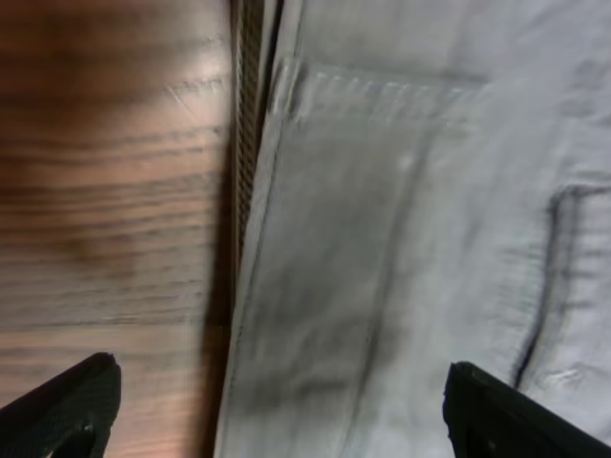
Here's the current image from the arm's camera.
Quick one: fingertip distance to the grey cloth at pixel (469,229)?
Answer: 8.2 cm.
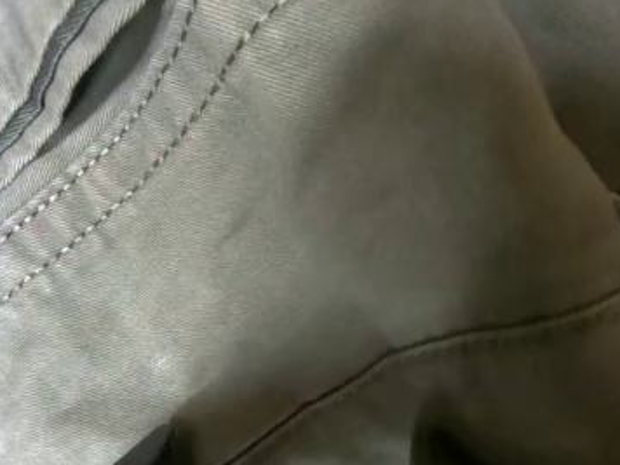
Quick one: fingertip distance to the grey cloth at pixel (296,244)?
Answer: 3.6 cm.
